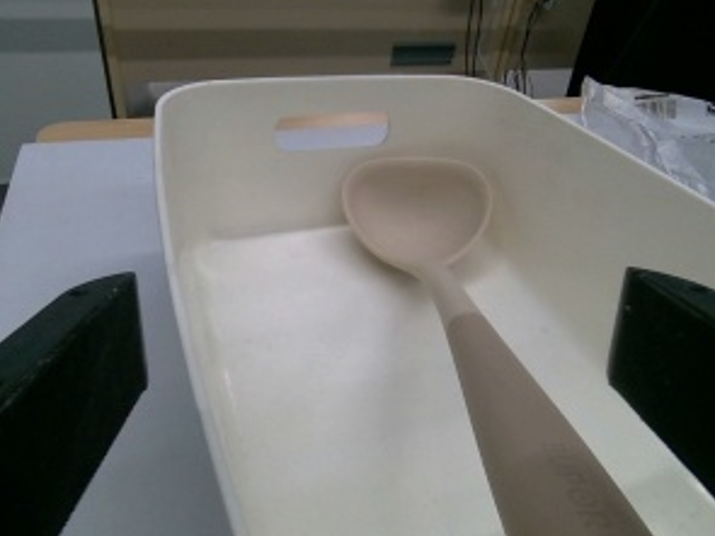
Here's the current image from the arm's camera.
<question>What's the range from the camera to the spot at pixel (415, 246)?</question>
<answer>It's about 309 mm away.</answer>
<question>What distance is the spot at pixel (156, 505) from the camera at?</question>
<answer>187 mm from the camera.</answer>
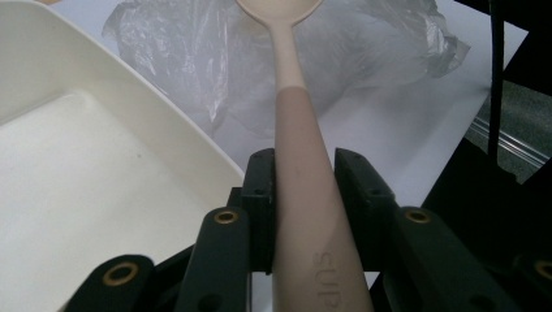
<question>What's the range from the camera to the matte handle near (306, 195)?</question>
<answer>It's about 84 mm away.</answer>
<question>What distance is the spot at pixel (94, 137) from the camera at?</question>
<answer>265 mm from the camera.</answer>
